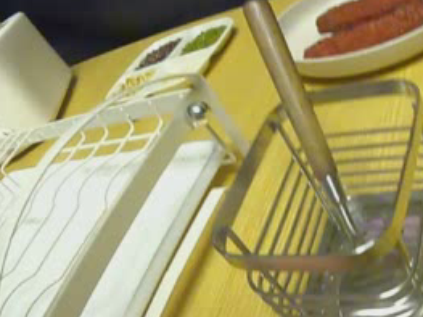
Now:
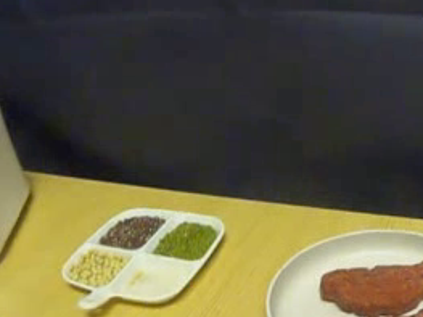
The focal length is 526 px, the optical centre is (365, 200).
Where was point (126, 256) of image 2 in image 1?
[154, 68]
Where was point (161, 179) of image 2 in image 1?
[173, 21]
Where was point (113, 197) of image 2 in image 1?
[138, 47]
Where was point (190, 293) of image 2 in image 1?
[212, 68]
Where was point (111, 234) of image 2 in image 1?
[142, 63]
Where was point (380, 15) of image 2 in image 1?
out of view
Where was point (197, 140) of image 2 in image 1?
out of view
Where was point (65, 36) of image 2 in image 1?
out of view
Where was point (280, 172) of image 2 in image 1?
out of view
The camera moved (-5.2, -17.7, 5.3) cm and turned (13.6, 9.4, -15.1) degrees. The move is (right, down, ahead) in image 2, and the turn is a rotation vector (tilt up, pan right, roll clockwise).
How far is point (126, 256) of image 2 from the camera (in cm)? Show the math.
Match in image 1: (154, 68)
Lens distortion: too large to triangulate
Depth ≈ 50.0 cm
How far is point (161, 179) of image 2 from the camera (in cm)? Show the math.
Match in image 1: (173, 21)
Lens distortion: too large to triangulate
Depth ≈ 70.4 cm
